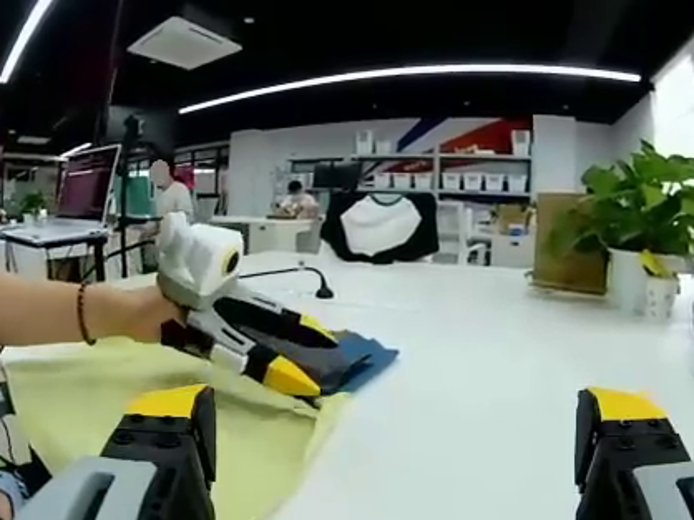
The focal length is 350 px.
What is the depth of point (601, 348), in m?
0.440
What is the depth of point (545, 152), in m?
4.880
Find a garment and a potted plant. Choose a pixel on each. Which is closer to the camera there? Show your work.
Garment: at (379, 228), depth ≈ 136.7 cm
Potted plant: at (645, 203), depth ≈ 55.9 cm
Depths: 55.9 < 136.7
Answer: potted plant
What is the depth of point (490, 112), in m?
5.153
